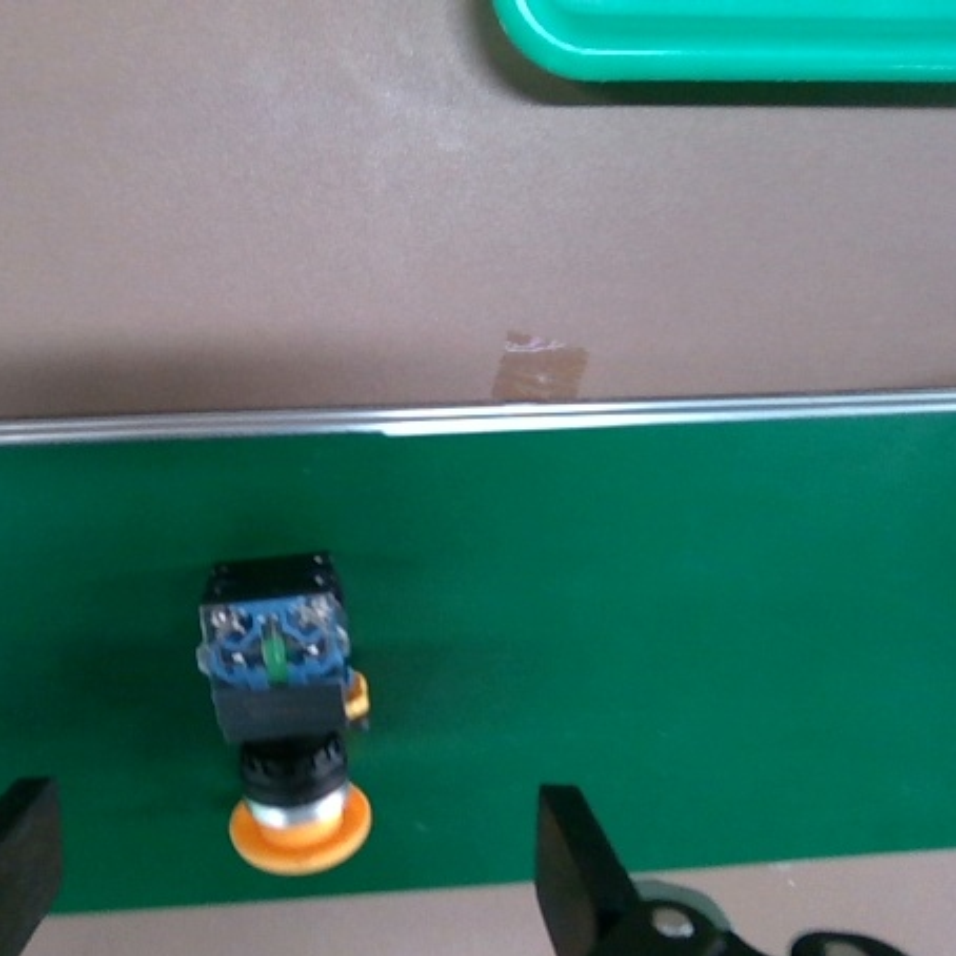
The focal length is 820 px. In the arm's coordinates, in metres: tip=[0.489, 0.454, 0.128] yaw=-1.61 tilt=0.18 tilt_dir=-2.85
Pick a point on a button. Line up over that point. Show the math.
Button: pixel (287, 717)
Spot straight below the gripper: (304, 725)
Gap right in the image: about -0.004 m
Gap up in the image: about 0.003 m
Image right, in the arm's axes = (cos(yaw), sin(yaw)) = (cos(-1.61), sin(-1.61)) = (-0.039, -0.999)
Image up, in the arm's axes = (-sin(yaw), cos(yaw)) = (0.999, -0.039)
Move = gap right * image right + gap up * image up = -0.004 * (-0.039, -0.999) + 0.003 * (0.999, -0.039) = (0.003, 0.004) m
New position = tip + move = (0.489, 0.454) + (0.003, 0.004) = (0.492, 0.458) m
Length of the move = sqrt(0.003^2 + 0.004^2) = 0.005 m
Lined up before moving (within 0.02 m)? 0.005 < 0.02, so yes
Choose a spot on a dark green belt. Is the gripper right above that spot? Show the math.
Dark green belt: pixel (733, 630)
Spot straight below the gripper: (304, 725)
Gap right in the image: about 0.123 m
Gap up in the image: about 0.004 m
Image right, in the arm's axes = (cos(yaw), sin(yaw)) = (cos(-1.61), sin(-1.61)) = (-0.039, -0.999)
Image up, in the arm's axes = (-sin(yaw), cos(yaw)) = (0.999, -0.039)
Move = gap right * image right + gap up * image up = 0.123 * (-0.039, -0.999) + 0.004 * (0.999, -0.039) = (-0.001, -0.123) m
New position = tip + move = (0.489, 0.454) + (-0.001, -0.123) = (0.488, 0.331) m
Length of the move = sqrt((-0.001)^2 + (-0.123)^2) = 0.123 m
Lined up (within 0.02 m)? 0.123 >= 0.02, so no
